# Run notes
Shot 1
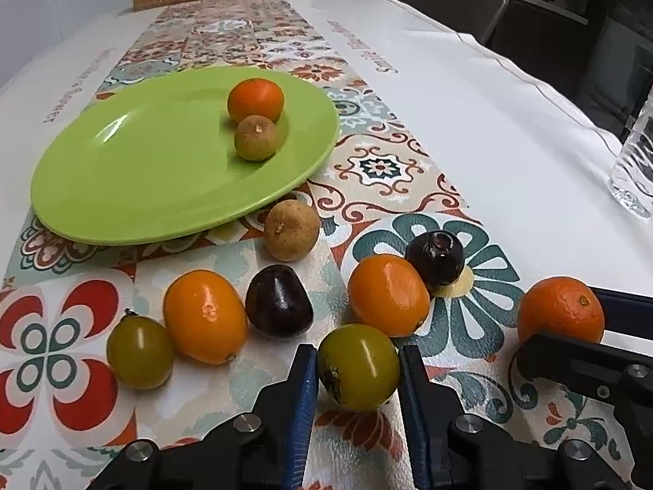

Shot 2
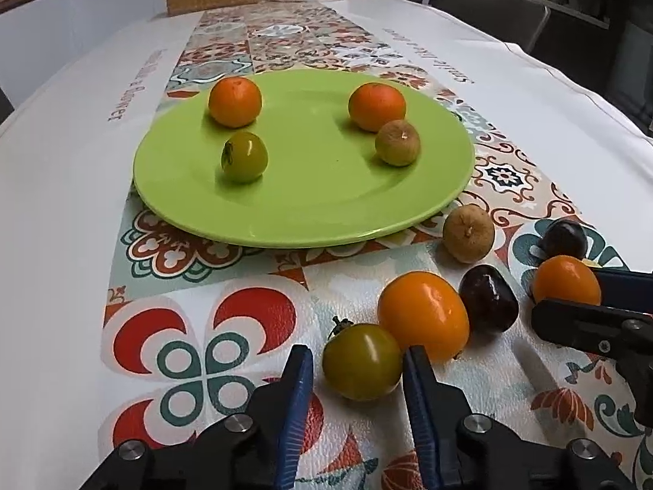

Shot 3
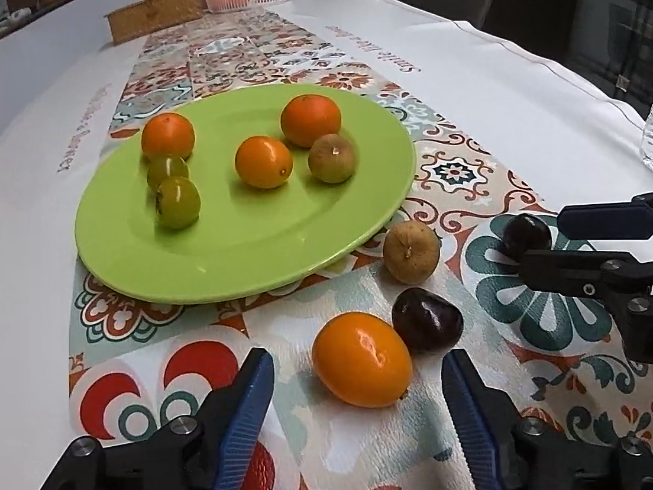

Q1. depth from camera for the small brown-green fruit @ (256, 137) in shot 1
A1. 195 millimetres.

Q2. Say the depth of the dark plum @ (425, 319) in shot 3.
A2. 129 millimetres.

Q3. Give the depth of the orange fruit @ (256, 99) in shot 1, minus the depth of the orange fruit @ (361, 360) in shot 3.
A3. 103 millimetres.

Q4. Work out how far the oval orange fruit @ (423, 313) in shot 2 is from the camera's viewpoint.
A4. 125 millimetres.

